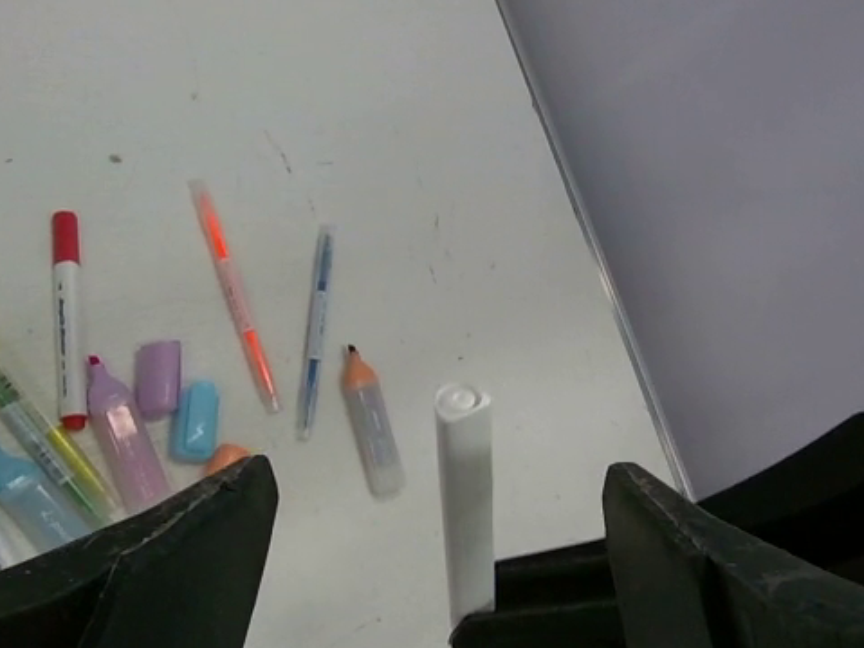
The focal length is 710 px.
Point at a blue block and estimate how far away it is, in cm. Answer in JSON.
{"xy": [195, 421], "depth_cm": 40.5}
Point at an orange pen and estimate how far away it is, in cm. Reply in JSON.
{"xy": [233, 300], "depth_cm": 44.4}
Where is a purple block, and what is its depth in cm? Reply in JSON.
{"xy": [159, 376], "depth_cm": 39.7}
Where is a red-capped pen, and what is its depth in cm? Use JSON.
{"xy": [67, 318], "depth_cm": 38.1}
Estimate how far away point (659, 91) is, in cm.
63.2
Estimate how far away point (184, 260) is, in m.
0.435
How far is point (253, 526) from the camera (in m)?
0.139
